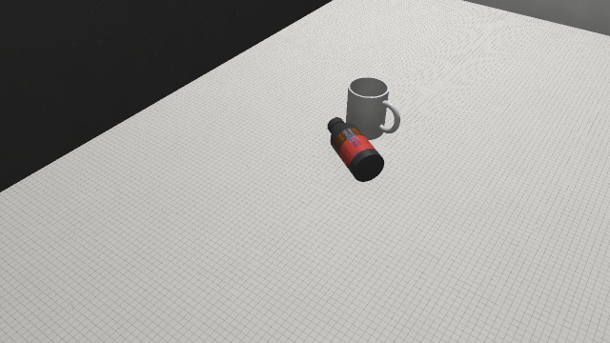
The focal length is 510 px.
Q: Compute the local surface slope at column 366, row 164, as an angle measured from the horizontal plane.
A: 90 degrees.
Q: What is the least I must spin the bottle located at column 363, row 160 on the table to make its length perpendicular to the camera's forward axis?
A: 68 degrees.
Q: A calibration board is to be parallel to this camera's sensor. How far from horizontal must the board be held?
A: 50 degrees.
